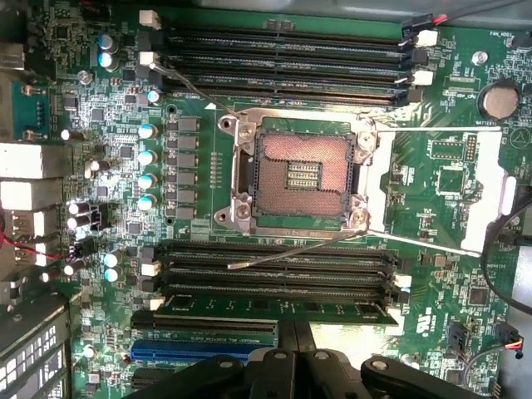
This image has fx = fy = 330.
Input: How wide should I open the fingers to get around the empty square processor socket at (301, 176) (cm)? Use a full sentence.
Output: The width across the empty square processor socket at (301, 176) works out to 5.8cm.
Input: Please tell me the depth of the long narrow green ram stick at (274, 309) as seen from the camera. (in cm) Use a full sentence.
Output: The range from the camera to the long narrow green ram stick at (274, 309) is 19.1cm.
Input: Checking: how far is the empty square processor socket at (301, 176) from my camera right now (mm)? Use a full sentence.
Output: From the viewpoint of this photo, the empty square processor socket at (301, 176) is 199mm away.
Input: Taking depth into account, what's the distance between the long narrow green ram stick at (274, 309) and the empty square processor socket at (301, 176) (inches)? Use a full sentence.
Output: A straight line from the long narrow green ram stick at (274, 309) to the empty square processor socket at (301, 176) would be 3.2in long.
